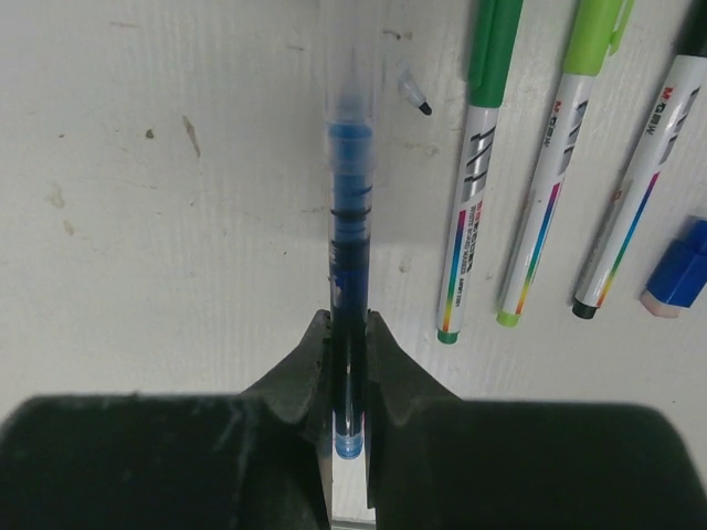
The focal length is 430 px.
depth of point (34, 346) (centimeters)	21.7
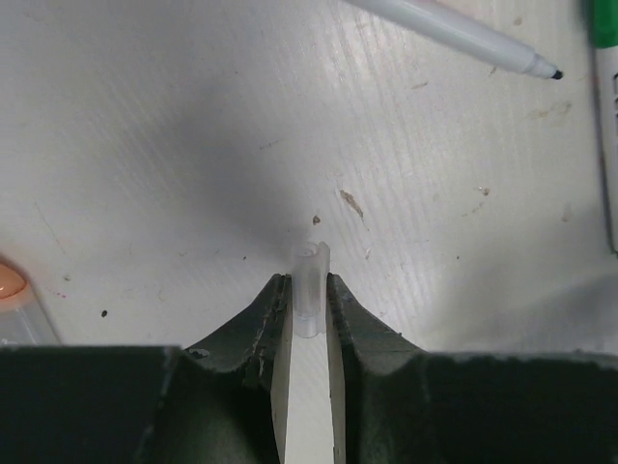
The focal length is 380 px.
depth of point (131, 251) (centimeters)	15.8
